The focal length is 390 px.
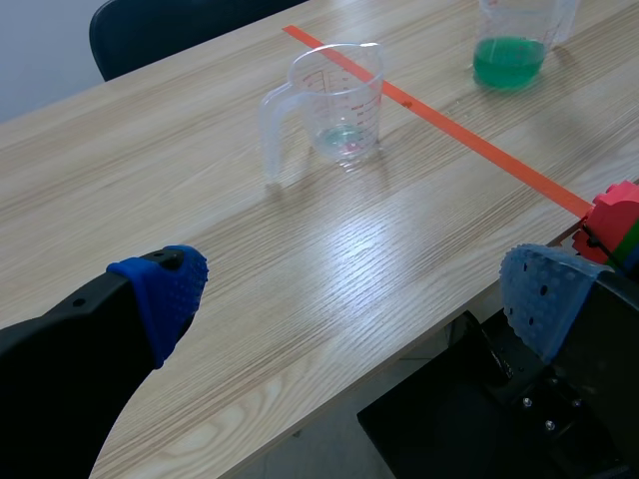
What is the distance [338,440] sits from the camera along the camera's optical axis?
3.007 feet

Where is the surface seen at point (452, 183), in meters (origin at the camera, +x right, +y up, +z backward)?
(0.123, 0.061, -0.371)

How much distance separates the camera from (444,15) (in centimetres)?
58.8

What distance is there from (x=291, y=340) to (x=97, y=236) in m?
0.238

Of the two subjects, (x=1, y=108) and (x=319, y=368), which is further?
(x=1, y=108)

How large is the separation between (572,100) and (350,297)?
0.341 metres

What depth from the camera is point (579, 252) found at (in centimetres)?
34.0

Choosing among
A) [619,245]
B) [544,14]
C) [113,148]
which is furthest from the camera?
[113,148]

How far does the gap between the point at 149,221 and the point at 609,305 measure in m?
0.395

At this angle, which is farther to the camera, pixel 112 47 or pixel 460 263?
pixel 112 47

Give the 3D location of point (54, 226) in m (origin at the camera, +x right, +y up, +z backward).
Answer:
(-0.282, 0.022, -0.408)

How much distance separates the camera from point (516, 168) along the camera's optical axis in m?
0.373

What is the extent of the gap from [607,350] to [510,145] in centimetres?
36.3

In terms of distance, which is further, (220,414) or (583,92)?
(583,92)

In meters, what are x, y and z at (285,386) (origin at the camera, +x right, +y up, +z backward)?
(-0.026, -0.098, -0.274)

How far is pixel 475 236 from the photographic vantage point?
0.330 m

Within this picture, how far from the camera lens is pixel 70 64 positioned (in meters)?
0.890

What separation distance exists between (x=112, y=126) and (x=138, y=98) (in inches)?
2.57

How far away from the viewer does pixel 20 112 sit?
758mm

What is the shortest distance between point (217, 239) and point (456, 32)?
451mm

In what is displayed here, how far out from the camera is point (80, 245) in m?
0.386

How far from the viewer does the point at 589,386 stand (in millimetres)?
82

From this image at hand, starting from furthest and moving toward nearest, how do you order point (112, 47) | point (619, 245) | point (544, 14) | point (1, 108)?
point (1, 108) > point (112, 47) > point (544, 14) > point (619, 245)
